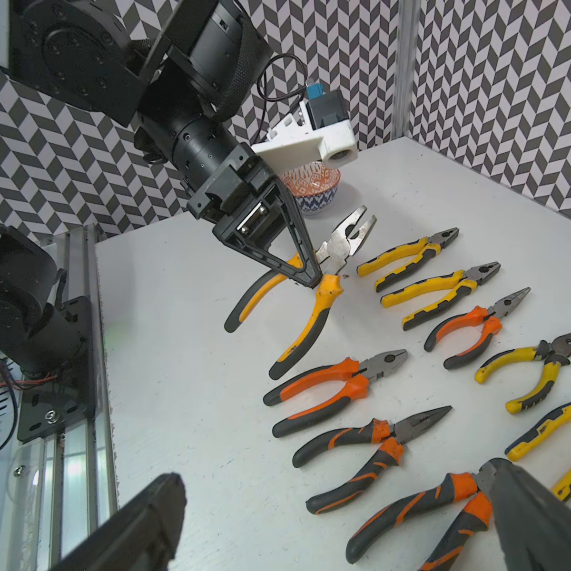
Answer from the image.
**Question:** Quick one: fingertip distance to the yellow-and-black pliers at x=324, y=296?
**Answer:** About 165 mm straight-line.

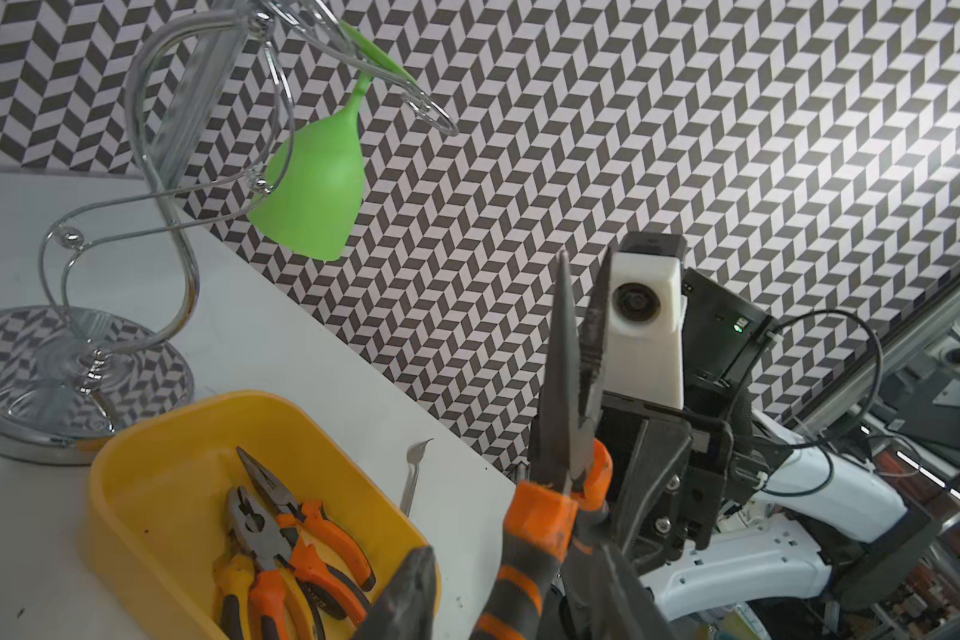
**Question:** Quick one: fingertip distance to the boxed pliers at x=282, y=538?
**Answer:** About 306 mm straight-line.

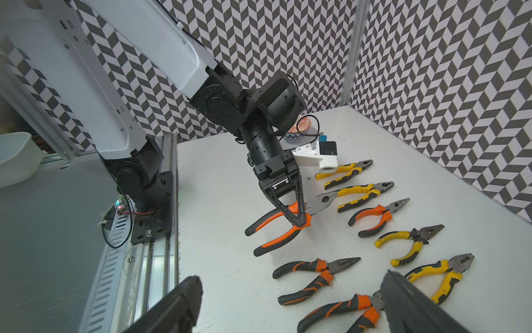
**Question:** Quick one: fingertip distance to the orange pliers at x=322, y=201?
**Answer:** About 247 mm straight-line.

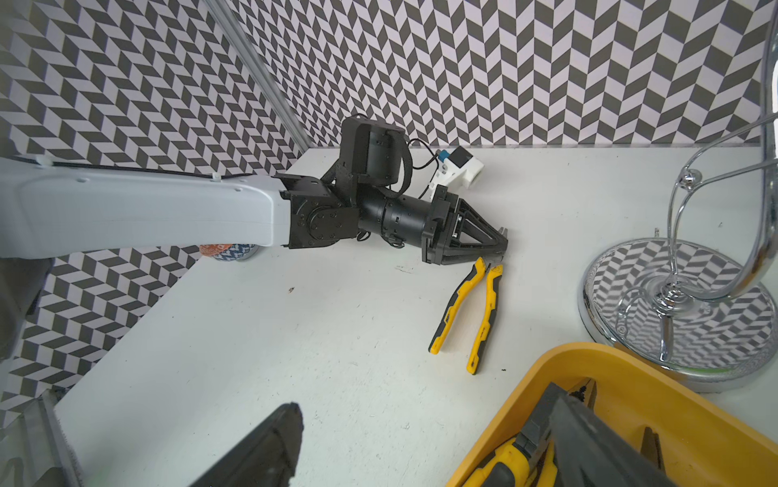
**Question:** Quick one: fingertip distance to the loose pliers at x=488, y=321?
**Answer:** About 220 mm straight-line.

